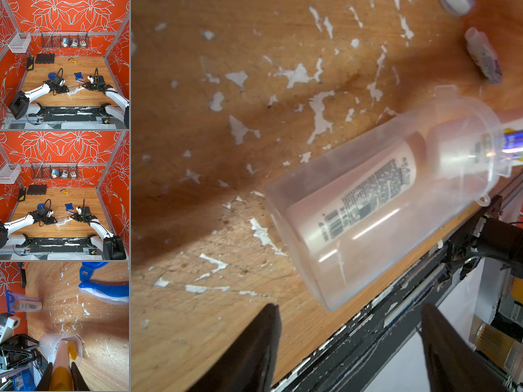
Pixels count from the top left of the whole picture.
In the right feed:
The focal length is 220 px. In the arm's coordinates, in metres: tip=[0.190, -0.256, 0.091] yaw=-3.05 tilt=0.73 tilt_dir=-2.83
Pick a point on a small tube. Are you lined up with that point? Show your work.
Small tube: pixel (482, 56)
Spot straight below the gripper: (278, 242)
Gap right in the image ≈ 0.240 m
Gap up in the image ≈ 0.132 m
Image right, in the arm's axes = (cos(yaw), sin(yaw)) = (cos(-3.05), sin(-3.05)) = (-0.996, -0.091)
Image up, in the arm's axes = (-sin(yaw), cos(yaw)) = (0.091, -0.996)
Move = gap right × image right + gap up × image up = 0.240 × (-0.996, -0.091) + 0.132 × (0.091, -0.996) = (-0.227, -0.153) m
New position = tip + move = (0.190, -0.256) + (-0.227, -0.153) = (-0.037, -0.409) m
Length of the move = √((-0.227)² + (-0.153)²) = 0.274 m
Lined up (within 0.02 m)? 0.274 ≥ 0.02, so no
